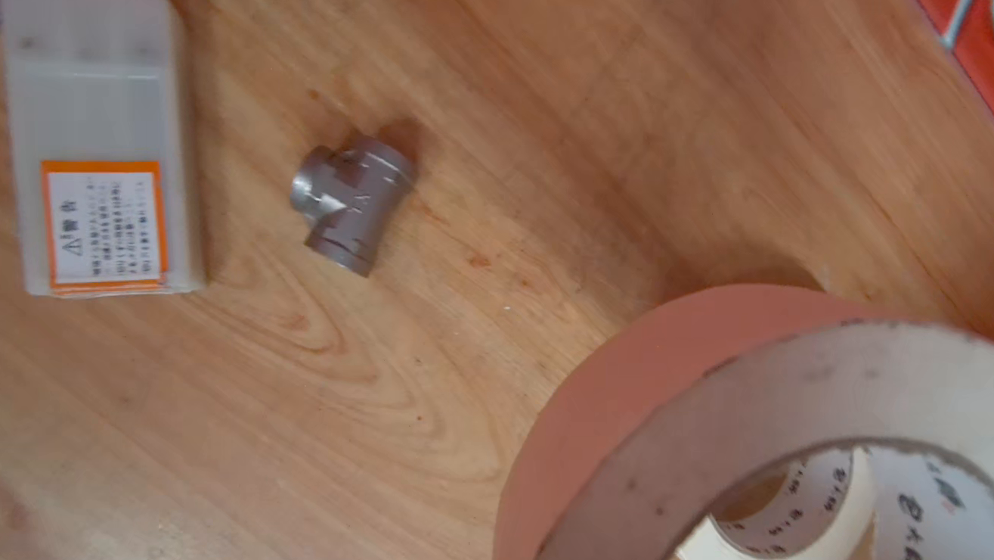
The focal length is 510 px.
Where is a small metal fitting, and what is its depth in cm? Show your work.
Position in the image: (351, 186)
Opposite edges: (318, 251), (374, 139)
Apparent size = √((374 − 318)² + (251 − 139)²) = 125 px
Physical size ≈ 4.5 cm
Depth = focal length × physical size / apparent size = 510 × 4.5 / 125 = 18.4 cm
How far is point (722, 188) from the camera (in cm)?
25.8
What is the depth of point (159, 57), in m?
0.18
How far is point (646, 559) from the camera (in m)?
0.07
